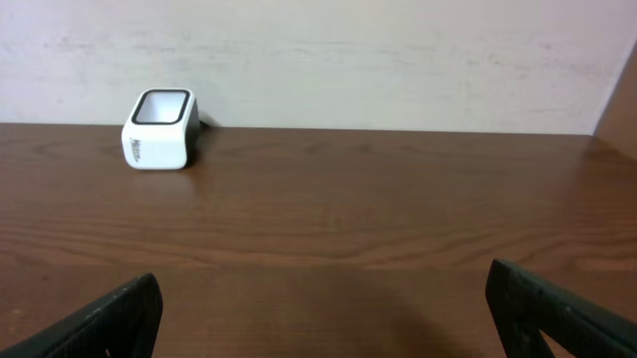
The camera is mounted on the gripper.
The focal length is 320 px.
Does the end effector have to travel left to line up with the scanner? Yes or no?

Yes

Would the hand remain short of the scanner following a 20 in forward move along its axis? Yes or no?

No

